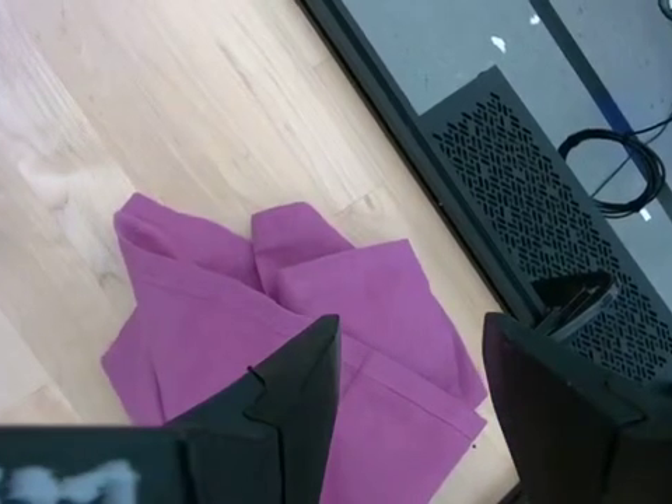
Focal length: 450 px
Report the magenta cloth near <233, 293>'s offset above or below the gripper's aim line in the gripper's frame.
The gripper's vertical error to the magenta cloth near <233, 293>, expressed in its own frame, is 4.7 cm down.

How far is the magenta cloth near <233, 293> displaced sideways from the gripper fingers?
Taken left-right from the claw, the magenta cloth near <233, 293> is located 8.2 cm left.

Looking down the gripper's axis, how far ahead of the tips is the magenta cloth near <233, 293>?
The remaining forward travel before the fingers are even with the magenta cloth near <233, 293> is 12.2 cm.

